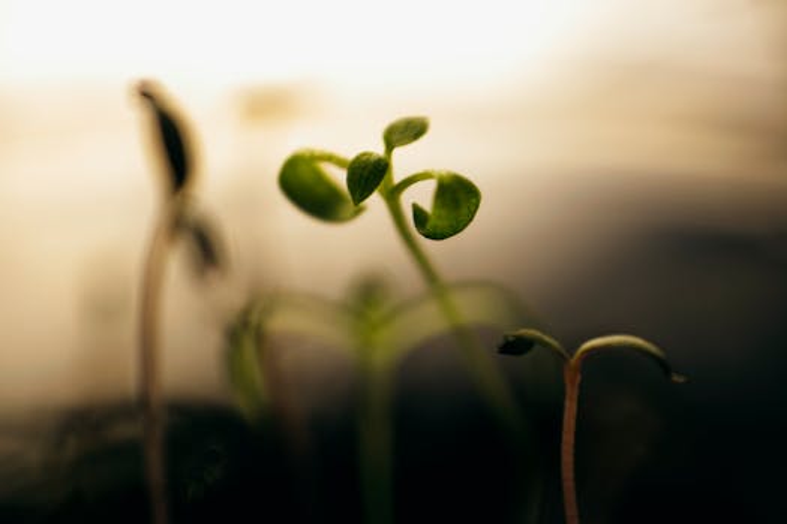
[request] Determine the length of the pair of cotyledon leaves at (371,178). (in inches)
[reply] 0.7 in end to end.
